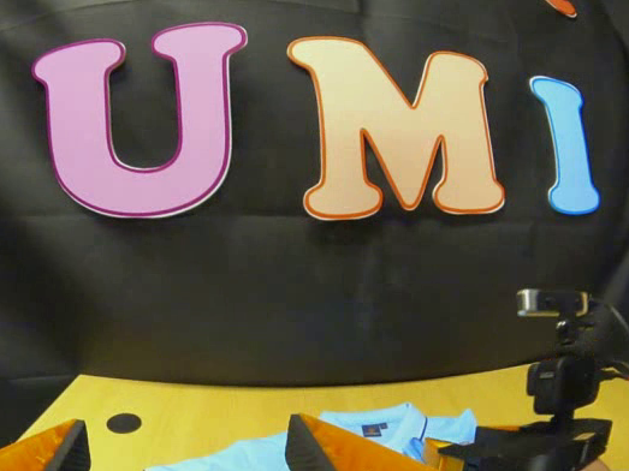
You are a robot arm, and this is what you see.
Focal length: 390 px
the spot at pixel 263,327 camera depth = 55.8 cm
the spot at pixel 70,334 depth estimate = 51.1 cm
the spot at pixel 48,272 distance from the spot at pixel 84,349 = 16.6 cm
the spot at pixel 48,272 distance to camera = 47.5 cm
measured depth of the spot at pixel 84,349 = 52.4 cm
